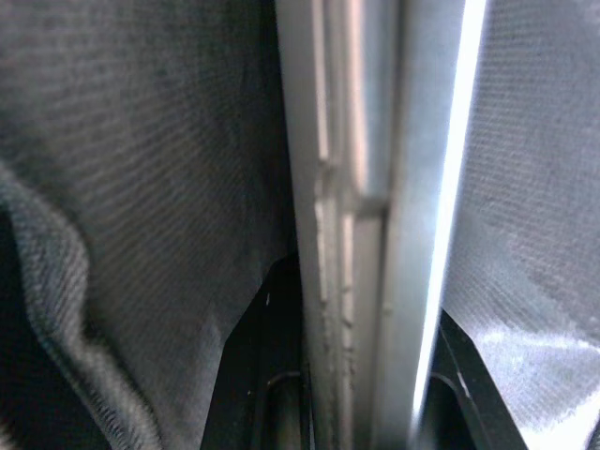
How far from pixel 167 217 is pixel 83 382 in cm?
3.1

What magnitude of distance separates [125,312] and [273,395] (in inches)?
1.13

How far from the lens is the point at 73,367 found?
0.06m

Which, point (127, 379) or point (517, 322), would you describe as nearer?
point (127, 379)

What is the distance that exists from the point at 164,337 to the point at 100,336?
0.01 m

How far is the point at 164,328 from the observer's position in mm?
71

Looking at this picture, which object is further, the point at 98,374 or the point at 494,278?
the point at 494,278

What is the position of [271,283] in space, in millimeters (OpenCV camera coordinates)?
(-5, 11, 69)

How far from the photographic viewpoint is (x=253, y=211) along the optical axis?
0.08m

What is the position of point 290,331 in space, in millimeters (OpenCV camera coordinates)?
(-2, 19, 64)

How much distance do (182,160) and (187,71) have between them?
15 mm

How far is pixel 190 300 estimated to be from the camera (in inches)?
2.88

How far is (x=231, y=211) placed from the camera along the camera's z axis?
0.08 m

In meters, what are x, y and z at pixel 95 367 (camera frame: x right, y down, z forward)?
(-0.034, 0.024, 0.061)

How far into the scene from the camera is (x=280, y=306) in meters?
0.07

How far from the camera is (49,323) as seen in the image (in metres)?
0.06

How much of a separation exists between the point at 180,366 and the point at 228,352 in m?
0.02

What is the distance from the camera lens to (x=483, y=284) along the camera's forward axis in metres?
0.09

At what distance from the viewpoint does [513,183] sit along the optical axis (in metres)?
0.08

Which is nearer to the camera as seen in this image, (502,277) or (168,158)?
(168,158)
